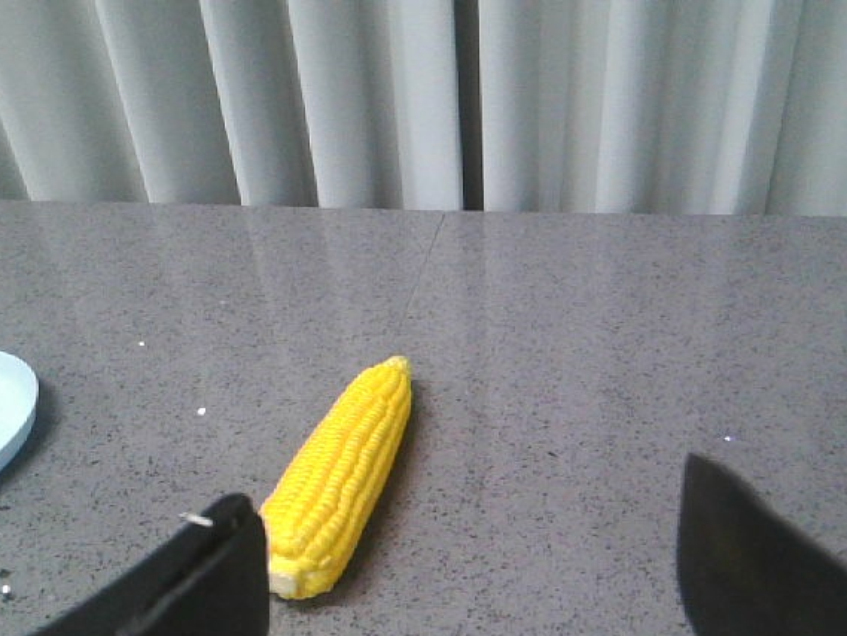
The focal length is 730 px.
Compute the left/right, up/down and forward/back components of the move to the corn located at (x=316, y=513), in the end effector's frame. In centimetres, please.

Left: 7.3cm, down: 12.5cm and forward: 19.5cm

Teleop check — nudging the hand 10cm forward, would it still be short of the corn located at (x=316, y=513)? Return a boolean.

True

